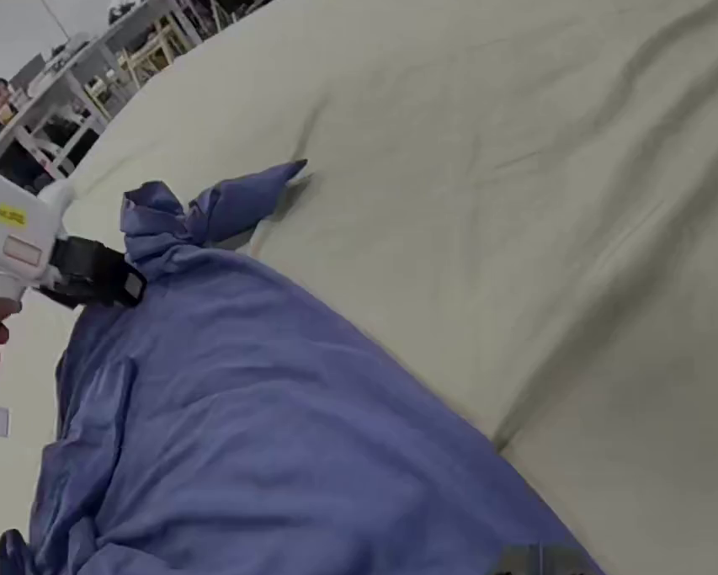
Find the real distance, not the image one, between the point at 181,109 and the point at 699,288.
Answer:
920 mm.
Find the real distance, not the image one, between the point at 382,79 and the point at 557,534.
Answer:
462 mm.
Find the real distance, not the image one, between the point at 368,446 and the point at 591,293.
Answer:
133 mm.
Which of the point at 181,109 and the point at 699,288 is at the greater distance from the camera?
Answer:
The point at 181,109.
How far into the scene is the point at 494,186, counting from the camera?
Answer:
297 mm.
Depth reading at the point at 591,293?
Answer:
215 mm.
